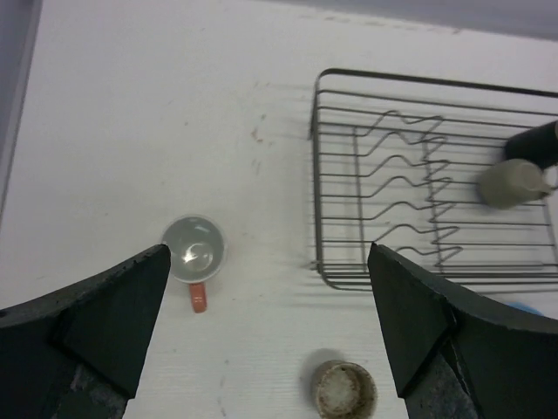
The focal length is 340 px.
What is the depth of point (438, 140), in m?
0.524
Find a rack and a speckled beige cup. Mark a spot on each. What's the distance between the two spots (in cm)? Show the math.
Rack: at (402, 152), depth ≈ 50.5 cm
Speckled beige cup: at (343, 388), depth ≈ 40.9 cm
Gap across the image ≈ 31.9 cm
Depth gap = 50.5 − 40.9 = 9.6 cm
Total distance = √(gap across the image² + depth gap²) = √(31.9² + 9.6²) = 33.3 cm
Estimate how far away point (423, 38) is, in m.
0.569
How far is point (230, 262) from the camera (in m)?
0.426
